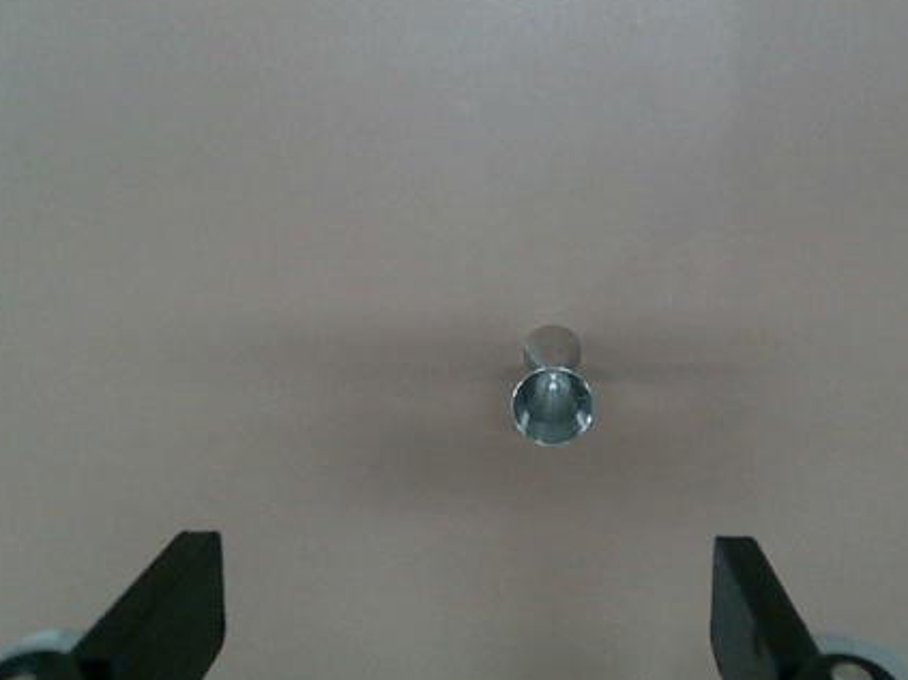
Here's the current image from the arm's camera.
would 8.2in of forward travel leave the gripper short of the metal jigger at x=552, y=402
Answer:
yes
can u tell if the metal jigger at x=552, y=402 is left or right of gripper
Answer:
right
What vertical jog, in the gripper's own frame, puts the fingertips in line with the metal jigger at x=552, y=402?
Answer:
down: 2.6in
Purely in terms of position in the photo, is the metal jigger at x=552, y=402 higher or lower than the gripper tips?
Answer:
higher
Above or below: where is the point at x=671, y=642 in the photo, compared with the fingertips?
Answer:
below
